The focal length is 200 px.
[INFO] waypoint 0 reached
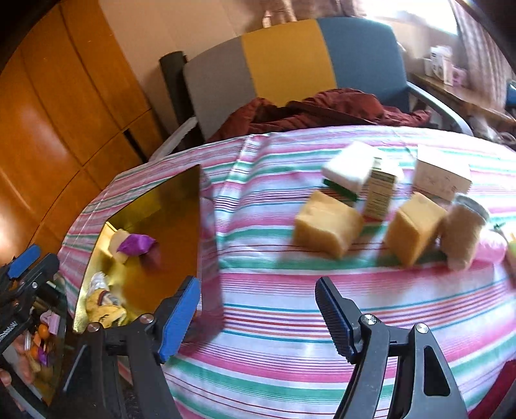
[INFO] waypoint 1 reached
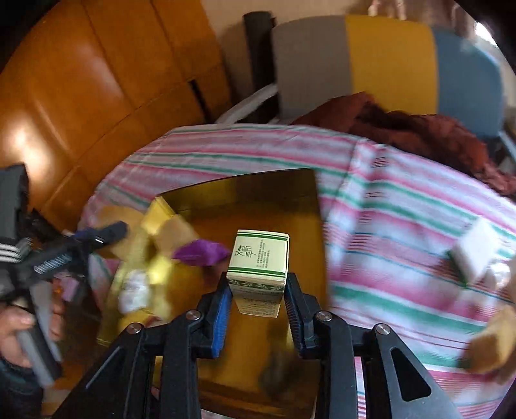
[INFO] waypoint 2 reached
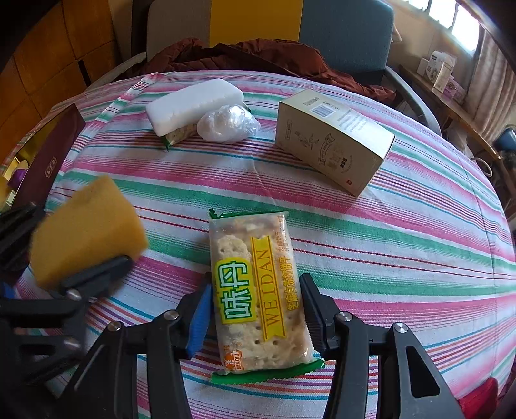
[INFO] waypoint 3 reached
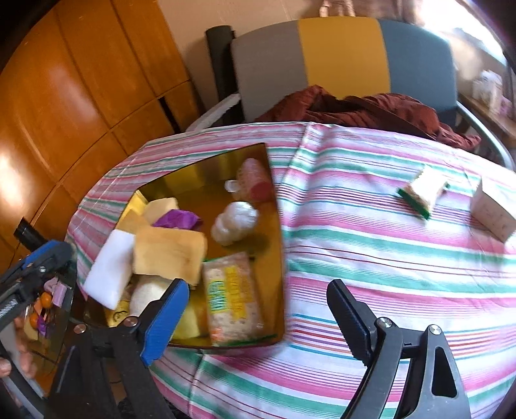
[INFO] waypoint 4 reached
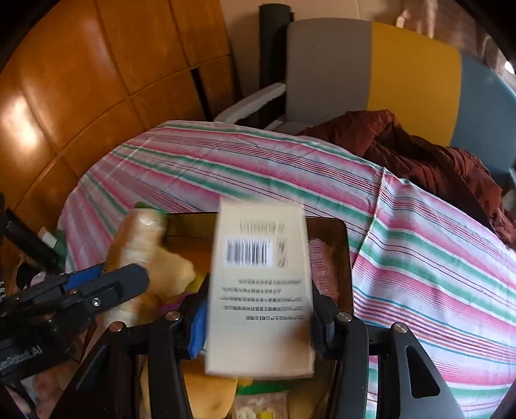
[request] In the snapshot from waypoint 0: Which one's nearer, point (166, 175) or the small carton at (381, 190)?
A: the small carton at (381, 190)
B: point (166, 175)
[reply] A
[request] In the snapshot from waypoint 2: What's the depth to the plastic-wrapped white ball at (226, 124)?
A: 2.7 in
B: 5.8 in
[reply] B
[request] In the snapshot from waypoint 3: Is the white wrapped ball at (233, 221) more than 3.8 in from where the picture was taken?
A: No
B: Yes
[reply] B
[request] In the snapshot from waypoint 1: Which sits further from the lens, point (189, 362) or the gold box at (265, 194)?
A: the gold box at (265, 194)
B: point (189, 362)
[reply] A
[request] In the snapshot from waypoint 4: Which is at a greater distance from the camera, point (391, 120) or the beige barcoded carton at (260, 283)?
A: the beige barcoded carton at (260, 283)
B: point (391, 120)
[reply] B
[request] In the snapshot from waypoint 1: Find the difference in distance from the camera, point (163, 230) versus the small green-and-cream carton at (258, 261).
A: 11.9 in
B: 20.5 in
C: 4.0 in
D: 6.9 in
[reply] D
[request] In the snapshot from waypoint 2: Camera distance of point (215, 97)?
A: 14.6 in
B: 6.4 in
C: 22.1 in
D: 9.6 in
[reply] B
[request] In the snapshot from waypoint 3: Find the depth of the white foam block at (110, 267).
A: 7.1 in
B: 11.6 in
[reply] A
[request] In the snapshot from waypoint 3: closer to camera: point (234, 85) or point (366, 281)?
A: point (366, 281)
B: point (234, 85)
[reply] A
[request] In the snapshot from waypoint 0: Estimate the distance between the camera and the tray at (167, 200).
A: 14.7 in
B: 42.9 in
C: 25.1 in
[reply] A
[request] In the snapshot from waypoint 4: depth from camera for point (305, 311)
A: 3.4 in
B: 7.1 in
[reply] A
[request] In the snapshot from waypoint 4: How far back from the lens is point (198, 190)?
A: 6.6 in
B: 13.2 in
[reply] B
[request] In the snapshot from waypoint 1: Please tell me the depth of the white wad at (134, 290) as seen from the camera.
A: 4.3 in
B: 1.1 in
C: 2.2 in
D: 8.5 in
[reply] D
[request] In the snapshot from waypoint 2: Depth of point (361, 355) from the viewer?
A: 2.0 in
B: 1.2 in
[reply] A
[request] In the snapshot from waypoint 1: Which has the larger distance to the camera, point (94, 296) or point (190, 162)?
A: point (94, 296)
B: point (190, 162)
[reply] B
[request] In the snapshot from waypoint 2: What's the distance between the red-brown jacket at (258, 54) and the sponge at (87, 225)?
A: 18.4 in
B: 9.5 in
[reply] A
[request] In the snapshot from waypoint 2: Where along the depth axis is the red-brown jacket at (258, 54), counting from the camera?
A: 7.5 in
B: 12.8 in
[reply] B
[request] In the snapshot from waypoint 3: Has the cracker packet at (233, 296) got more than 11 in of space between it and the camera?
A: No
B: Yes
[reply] A
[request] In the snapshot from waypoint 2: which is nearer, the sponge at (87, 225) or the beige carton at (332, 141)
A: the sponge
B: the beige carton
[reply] A
